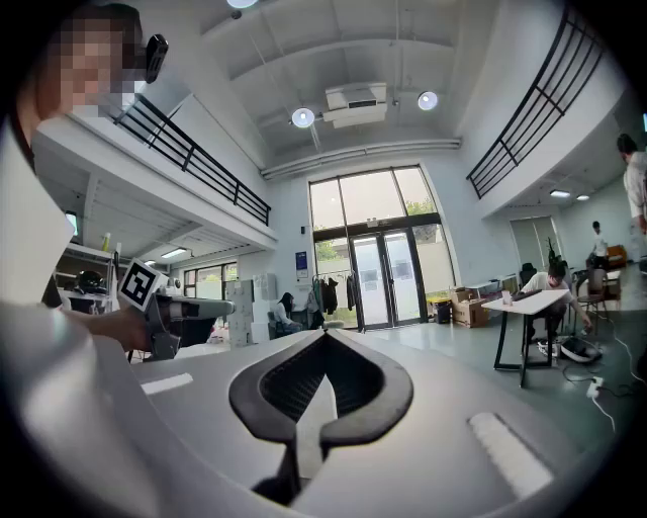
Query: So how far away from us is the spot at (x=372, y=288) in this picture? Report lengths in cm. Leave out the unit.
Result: 352.1
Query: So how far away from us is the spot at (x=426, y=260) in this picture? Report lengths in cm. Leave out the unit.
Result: 333.8
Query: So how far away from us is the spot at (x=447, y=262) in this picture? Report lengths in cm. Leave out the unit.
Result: 318.8
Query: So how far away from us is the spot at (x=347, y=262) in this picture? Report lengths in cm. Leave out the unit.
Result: 371.0
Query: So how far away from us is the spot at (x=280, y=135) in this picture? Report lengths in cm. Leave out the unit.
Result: 380.6
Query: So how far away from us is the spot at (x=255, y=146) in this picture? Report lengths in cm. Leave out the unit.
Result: 352.9
